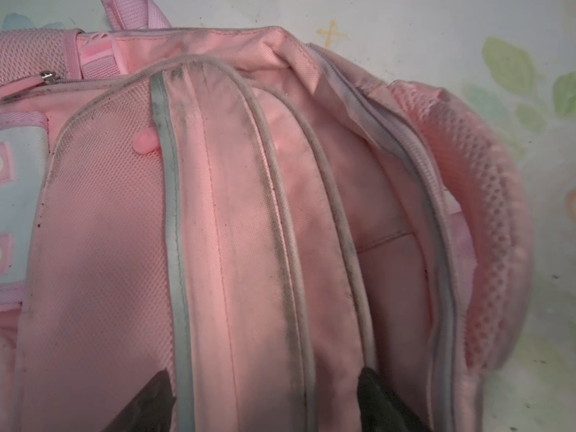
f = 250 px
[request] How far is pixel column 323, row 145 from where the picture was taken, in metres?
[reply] Pixel column 323, row 145 sits about 0.139 metres away.
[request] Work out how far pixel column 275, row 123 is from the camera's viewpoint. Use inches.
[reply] I'd say 5.1 inches.
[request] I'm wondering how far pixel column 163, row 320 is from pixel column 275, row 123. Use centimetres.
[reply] That's roughly 10.2 centimetres.
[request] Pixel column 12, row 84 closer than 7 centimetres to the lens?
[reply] No.
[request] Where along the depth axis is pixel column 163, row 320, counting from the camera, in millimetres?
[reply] It's about 103 millimetres away.
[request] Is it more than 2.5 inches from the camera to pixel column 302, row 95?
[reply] Yes.
